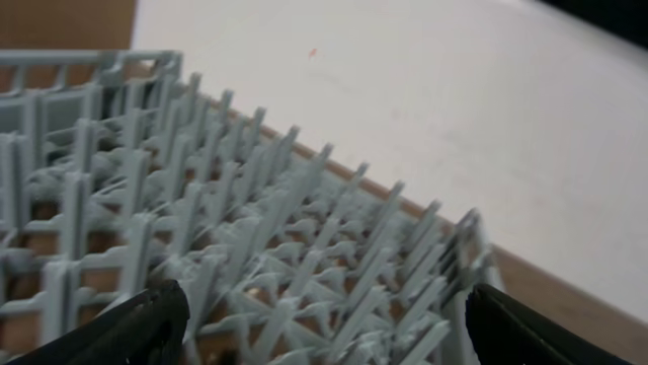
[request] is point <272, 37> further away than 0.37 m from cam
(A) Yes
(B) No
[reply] (A) Yes
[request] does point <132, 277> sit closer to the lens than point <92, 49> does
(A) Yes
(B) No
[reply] (A) Yes
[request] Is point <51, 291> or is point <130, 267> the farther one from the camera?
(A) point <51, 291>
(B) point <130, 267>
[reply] (B) point <130, 267>
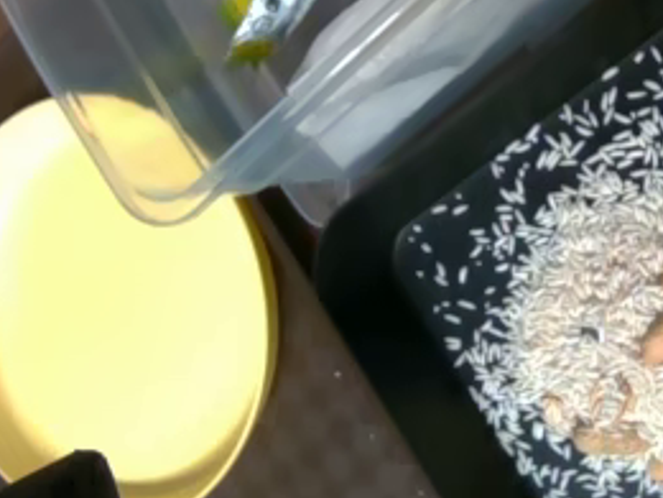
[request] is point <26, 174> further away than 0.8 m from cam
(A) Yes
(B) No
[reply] (B) No
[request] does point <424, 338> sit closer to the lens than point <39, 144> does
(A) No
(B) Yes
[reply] (B) Yes
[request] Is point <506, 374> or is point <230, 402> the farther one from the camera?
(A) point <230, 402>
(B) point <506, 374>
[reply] (A) point <230, 402>
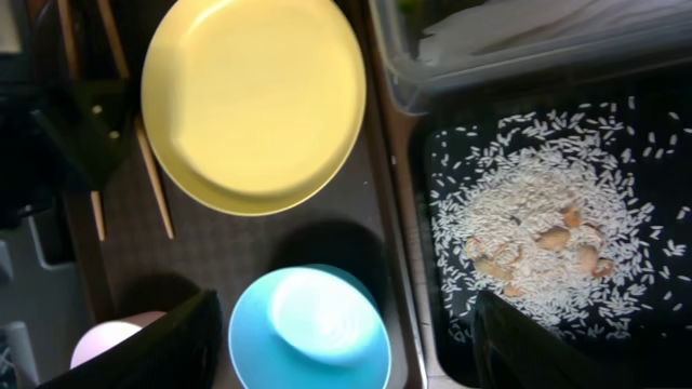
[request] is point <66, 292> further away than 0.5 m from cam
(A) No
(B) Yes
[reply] (A) No
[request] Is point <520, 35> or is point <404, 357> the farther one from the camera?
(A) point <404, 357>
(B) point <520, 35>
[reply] (A) point <404, 357>
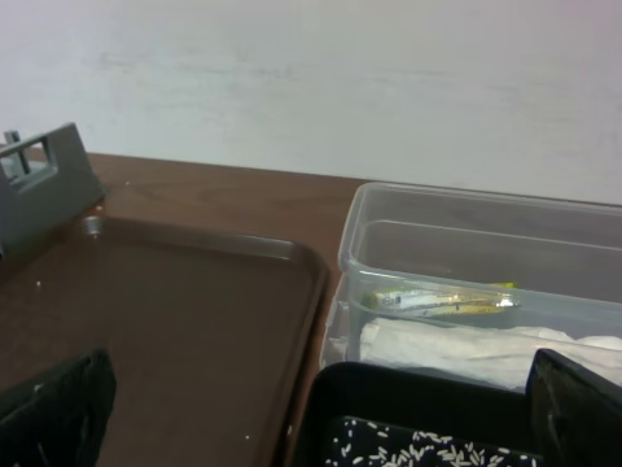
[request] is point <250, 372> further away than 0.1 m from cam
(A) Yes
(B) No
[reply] (A) Yes
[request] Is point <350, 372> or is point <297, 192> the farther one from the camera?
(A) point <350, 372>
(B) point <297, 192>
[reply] (B) point <297, 192>
